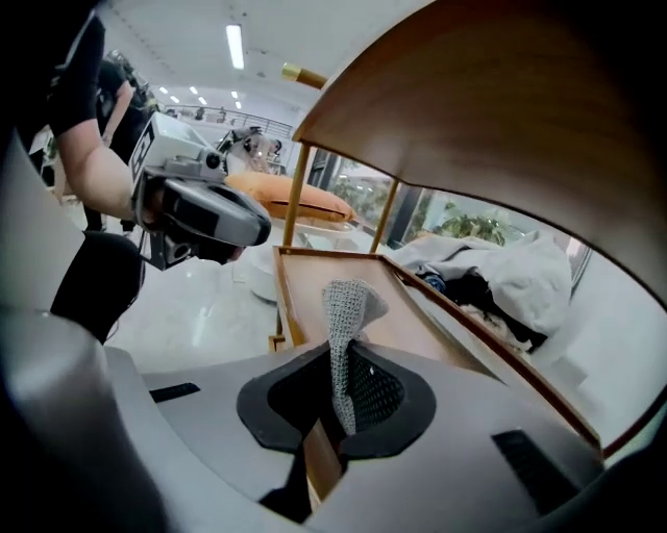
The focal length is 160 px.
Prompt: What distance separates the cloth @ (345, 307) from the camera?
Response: Around 9.7 cm.

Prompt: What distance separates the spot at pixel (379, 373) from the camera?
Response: Around 7.0 cm.

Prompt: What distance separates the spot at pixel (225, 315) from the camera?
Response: Around 60.4 cm.

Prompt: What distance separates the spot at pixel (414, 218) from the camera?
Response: Around 94.4 cm.

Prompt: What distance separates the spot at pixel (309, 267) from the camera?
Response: Around 29.0 cm.

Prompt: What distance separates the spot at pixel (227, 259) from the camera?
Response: Around 16.0 cm.

